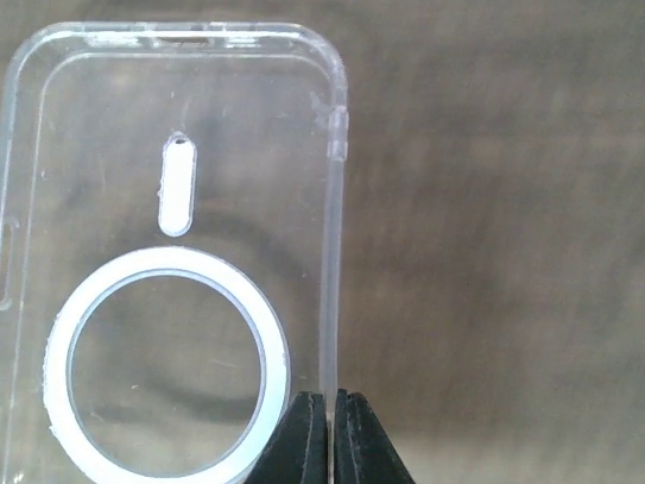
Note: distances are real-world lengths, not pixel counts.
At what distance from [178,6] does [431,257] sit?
88 mm

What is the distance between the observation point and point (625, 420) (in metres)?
0.10

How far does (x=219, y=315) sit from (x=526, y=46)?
0.09m

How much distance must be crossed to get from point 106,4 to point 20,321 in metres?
0.09

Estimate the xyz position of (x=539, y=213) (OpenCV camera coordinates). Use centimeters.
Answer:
(4.8, -0.6, 10.3)

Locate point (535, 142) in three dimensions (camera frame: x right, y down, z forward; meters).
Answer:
(0.047, -0.022, 0.103)

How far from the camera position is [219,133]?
4.28 inches

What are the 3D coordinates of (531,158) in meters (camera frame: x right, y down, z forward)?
(0.046, -0.018, 0.103)

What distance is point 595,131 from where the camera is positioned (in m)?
0.10

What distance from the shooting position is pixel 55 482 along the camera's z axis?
115mm

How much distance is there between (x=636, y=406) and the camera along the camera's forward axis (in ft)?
0.32

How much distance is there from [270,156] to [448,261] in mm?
47

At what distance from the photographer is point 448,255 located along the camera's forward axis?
106mm

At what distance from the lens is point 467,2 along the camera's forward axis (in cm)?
10.6

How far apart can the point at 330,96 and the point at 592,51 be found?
0.06 m

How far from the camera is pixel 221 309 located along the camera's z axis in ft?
0.35

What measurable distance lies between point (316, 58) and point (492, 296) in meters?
0.07

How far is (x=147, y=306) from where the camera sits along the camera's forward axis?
0.11m
